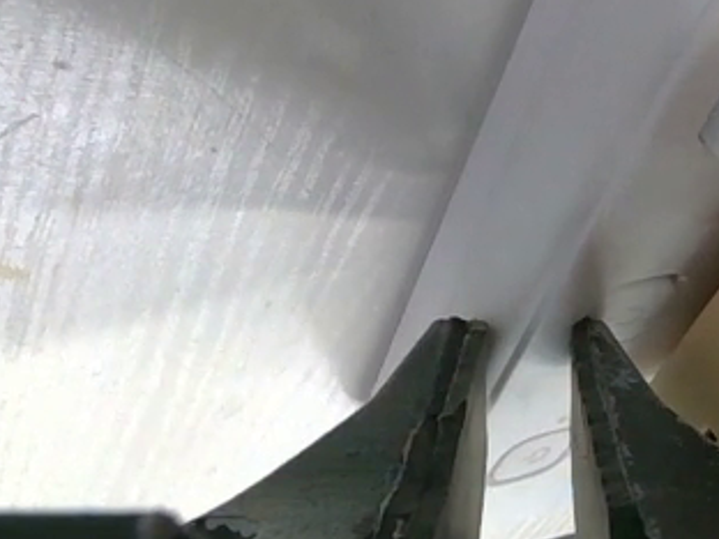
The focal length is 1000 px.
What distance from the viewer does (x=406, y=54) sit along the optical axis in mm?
126

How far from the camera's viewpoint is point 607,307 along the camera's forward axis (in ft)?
0.441

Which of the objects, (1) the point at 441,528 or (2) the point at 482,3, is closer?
(1) the point at 441,528

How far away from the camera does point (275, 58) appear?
120mm

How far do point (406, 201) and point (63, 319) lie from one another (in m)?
0.050

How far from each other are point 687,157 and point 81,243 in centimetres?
7.7

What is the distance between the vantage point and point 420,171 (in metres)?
0.145

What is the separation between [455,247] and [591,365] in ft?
0.128

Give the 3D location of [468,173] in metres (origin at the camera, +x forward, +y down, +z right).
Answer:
(0.144, -0.014, 0.016)

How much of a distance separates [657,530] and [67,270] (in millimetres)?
92

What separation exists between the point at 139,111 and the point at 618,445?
0.067 metres

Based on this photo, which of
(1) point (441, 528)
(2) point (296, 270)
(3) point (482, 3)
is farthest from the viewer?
(2) point (296, 270)

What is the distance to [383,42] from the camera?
0.402 ft

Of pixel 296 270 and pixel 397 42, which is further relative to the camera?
pixel 296 270

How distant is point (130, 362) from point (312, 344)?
0.097 feet

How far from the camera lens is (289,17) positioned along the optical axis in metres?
0.115

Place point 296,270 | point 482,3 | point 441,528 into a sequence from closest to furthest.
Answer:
1. point 441,528
2. point 482,3
3. point 296,270

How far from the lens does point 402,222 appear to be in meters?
0.154

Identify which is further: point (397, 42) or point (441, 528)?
point (397, 42)

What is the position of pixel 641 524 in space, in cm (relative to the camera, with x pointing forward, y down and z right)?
(7.2, 1.9, 2.1)

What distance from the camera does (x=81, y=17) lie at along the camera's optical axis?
10.7 cm

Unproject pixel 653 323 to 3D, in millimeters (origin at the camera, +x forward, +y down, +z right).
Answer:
(142, 8, 43)

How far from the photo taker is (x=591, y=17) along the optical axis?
0.110 m
